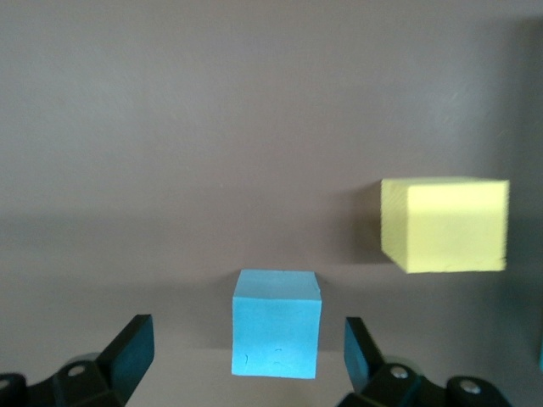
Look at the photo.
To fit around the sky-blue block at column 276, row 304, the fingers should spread 58 millimetres.
